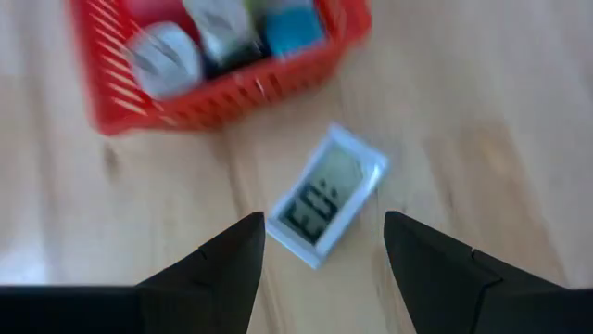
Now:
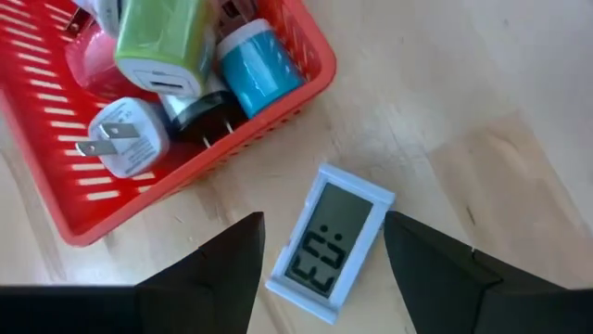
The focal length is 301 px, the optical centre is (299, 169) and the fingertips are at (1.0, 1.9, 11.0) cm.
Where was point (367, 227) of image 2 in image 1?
[360, 188]
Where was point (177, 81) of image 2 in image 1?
[224, 16]
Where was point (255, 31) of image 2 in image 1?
out of view
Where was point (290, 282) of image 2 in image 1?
[283, 226]
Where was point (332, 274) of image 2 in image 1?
[322, 224]
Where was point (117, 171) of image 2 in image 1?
[149, 88]
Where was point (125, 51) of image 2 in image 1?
out of view
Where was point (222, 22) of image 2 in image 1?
out of view
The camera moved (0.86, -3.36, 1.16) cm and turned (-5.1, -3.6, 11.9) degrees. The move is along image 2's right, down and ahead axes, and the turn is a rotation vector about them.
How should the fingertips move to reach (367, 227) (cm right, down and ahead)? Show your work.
Same point in image 1: (360, 188)
Lens distortion: small
Without the rotation = (360, 188) rotated by (5.1, 3.6, -11.9) degrees = (380, 146)
Shift in y = 146 - 227 = -81 px
Pixels from centre = 146 - 169 = -23 px
Depth = (focal length * move down - pixels from centre * move ahead) / shift = (301 * (-3.36) - (-23) * 1.16) / (-81) = (-1011.36 - (-26.68)) / (-81) = -984.68 / (-81) = 12.2 cm
Right of the camera = (x - centre x) * depth / focal length = (367 - 299) * 12.2 / 301 = 2.8 cm
Down from the camera = (y - centre y) * depth / focal length = (227 - 169) * 12.2 / 301 = 2.4 cm
Offset = (right, down, depth) - fingertips = (2.8, 2.4, 12.2) - (1.0, 1.9, 11.0) = (1.8, 0.5, 1.2) cm
Would the fingertips close on that exact spot? maybe
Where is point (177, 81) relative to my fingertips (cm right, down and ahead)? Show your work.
Same point in image 1: (224, 16)
Lens distortion: small
Without the rotation = (224, 16) rotated by (5.1, 3.6, -11.9) degrees = (207, 2)
Shift in y = 2 - 81 = -79 px
Pixels from centre = 2 - 169 = -167 px
Depth = (focal length * move down - pixels from centre * move ahead) / shift = (301 * (-3.36) - (-167) * 1.16) / (-79) = (-1011.36 - (-193.72)) / (-79) = -817.64 / (-79) = 10.3 cm
Right of the camera = (x - centre x) * depth / focal length = (177 - 299) * 10.3 / 301 = -4.2 cm
Down from the camera = (y - centre y) * depth / focal length = (81 - 169) * 10.3 / 301 = -3.0 cm
Offset = (right, down, depth) - fingertips = (-4.2, -3.0, 10.3) - (1.0, 1.9, 11.0) = (-5.2, -4.9, -0.7) cm
Would the fingertips close on that exact spot? no
